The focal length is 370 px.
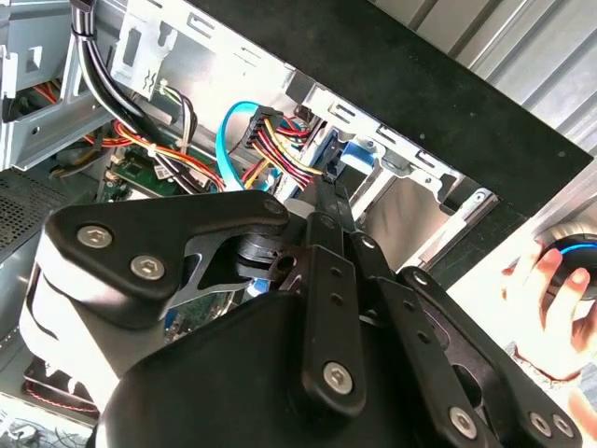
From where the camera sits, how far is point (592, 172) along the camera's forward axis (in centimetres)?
33.3

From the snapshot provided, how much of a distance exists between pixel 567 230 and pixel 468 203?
25.2 centimetres

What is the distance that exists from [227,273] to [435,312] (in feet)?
0.208

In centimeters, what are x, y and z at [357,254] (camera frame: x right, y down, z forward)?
(2.0, 1.1, 12.3)

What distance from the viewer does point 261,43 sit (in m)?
0.147

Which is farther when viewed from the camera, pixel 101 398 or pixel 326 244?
pixel 326 244

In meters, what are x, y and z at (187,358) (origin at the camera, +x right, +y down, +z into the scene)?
(-0.019, 0.023, 0.063)

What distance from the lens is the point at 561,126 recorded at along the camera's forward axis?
0.315m

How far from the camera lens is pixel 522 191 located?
0.547ft

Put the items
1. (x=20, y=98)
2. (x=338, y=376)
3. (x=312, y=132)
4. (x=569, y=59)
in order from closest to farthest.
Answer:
(x=338, y=376)
(x=312, y=132)
(x=569, y=59)
(x=20, y=98)

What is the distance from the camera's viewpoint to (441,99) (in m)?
0.151

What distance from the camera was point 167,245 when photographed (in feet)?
0.268

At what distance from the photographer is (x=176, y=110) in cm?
34.1

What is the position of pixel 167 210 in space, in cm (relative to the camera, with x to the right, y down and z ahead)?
(-3.2, -0.3, 9.1)

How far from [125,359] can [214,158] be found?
315 mm

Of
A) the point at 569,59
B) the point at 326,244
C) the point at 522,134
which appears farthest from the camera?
the point at 569,59

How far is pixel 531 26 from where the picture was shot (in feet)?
0.910

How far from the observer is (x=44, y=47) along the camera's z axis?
0.262 metres

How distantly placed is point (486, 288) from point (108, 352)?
438 millimetres

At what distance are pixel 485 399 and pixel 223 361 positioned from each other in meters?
0.069

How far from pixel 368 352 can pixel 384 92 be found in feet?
0.358

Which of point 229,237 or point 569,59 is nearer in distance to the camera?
point 229,237

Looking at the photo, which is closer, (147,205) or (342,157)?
(147,205)
